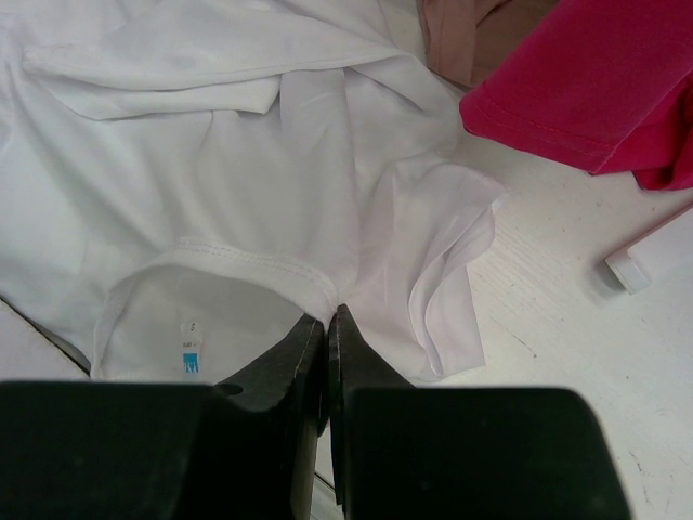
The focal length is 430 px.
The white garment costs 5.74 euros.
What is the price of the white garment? The white garment costs 5.74 euros.
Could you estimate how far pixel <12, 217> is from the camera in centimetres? about 26.8 cm
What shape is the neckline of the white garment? It is a curved arch.
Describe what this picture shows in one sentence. A black two-fingered gripper is pinching the neckline of a white garment on a pale surface, with a bright pinkish-red cloth, a brownish cloth and a white object nearby.
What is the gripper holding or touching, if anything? It is pinching the neckline edge of a white garment.
